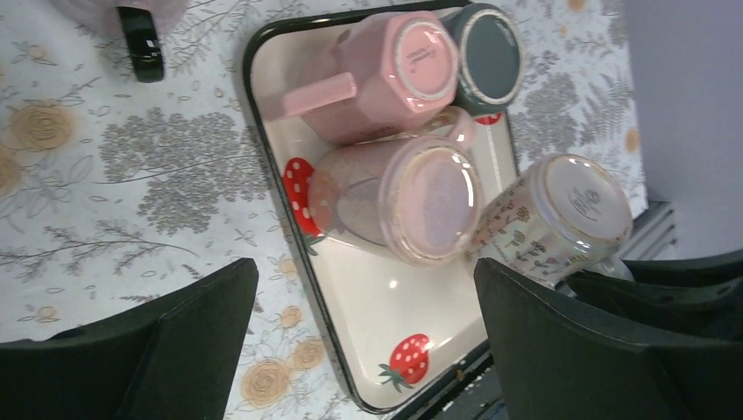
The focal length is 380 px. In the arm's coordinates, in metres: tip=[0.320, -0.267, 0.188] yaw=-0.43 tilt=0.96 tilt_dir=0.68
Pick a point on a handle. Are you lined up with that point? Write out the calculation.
Handle: at (334, 89)
Where the gripper would land, going straight down: (252, 227)
Offset right in the picture: about 0.029 m
Offset up in the picture: about 0.091 m
Picture right, in the arm's axes = (cos(yaw), sin(yaw)) = (cos(-0.43), sin(-0.43)) = (0.909, -0.417)
Picture up, in the arm's axes = (-sin(yaw), cos(yaw)) = (0.417, 0.909)
Move = offset right * picture right + offset up * picture up = 0.029 * (0.909, -0.417) + 0.091 * (0.417, 0.909) = (0.064, 0.071) m
Target = tip + move = (0.320, -0.267) + (0.064, 0.071) = (0.384, -0.196) m
Distance to move = sqrt(0.064^2 + 0.071^2) = 0.096 m
Lined up (within 0.02 m)? 0.096 >= 0.02, so no
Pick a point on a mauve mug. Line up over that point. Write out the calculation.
Mauve mug: at (378, 82)
Where the gripper would land, going straight down: (252, 227)
Offset right in the picture: about 0.045 m
Offset up in the picture: about 0.092 m
Picture right, in the arm's axes = (cos(yaw), sin(yaw)) = (cos(-0.43), sin(-0.43)) = (0.909, -0.417)
Picture up, in the arm's axes = (-sin(yaw), cos(yaw)) = (0.417, 0.909)
Move = offset right * picture right + offset up * picture up = 0.045 * (0.909, -0.417) + 0.092 * (0.417, 0.909) = (0.079, 0.065) m
Target = tip + move = (0.320, -0.267) + (0.079, 0.065) = (0.399, -0.202) m
Distance to move = sqrt(0.079^2 + 0.065^2) = 0.102 m
Lined up before the move (within 0.02 m)? 0.102 >= 0.02, so no
